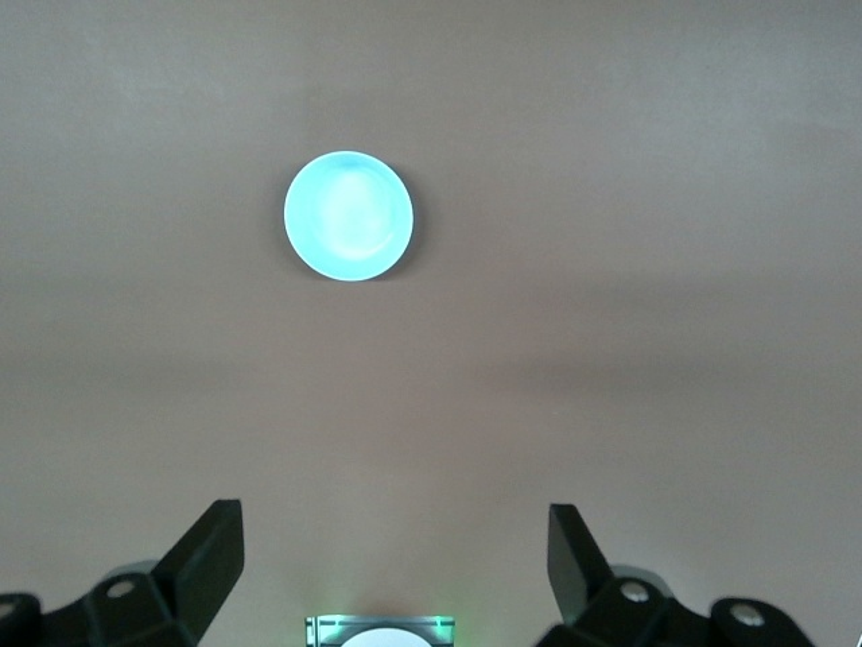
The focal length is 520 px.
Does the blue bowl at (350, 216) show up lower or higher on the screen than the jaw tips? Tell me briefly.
In the photo, the blue bowl at (350, 216) appears higher than the jaw tips.

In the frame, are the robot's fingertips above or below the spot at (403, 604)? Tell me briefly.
The robot's fingertips appear above the spot at (403, 604) in the frame.

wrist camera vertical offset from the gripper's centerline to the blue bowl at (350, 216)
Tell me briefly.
Move 127 millimeters up.

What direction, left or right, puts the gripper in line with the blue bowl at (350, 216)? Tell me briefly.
From what I can see, left.

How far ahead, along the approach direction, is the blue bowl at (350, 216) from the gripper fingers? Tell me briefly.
378 millimeters forward.

